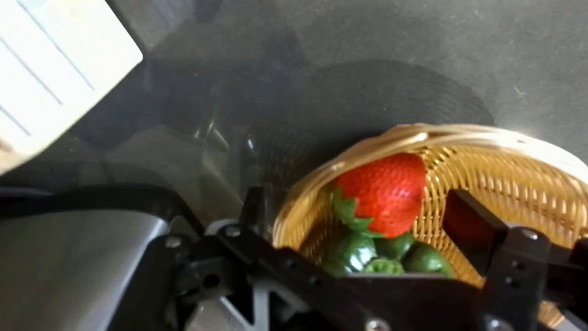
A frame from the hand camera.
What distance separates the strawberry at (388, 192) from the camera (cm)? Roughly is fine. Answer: Roughly 16 cm.
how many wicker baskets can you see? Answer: There is one wicker basket.
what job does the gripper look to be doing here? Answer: It seems to be picking produce from, or placing it into, a basket.
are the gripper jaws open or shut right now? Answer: Open
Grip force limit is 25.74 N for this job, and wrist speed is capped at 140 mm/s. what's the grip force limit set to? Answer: 25.74 N
